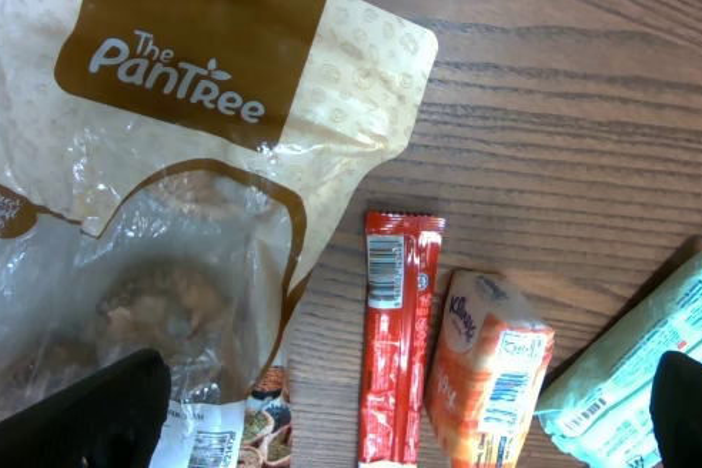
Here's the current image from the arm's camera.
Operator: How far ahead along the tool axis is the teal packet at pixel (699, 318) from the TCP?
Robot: Still 10.8 cm.
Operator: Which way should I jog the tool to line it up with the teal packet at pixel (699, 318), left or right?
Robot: Right, no doubt.
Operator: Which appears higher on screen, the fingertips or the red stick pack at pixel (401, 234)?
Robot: The red stick pack at pixel (401, 234) is higher in the 2D image.
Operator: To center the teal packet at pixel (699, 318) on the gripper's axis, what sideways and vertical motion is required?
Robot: The in-plane displacement from the gripper axis to the teal packet at pixel (699, 318) amounts to 14.5 cm right and 7.3 cm down.
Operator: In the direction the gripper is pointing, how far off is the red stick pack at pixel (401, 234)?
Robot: About 10.1 cm.
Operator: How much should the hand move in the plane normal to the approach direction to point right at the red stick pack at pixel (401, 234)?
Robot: The gripper should go 0.1 cm left and 2.2 cm down.
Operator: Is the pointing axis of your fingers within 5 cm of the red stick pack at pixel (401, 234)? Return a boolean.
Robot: true
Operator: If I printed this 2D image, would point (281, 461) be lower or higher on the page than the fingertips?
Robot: In the 2D image, point (281, 461) appears lower than the fingertips.
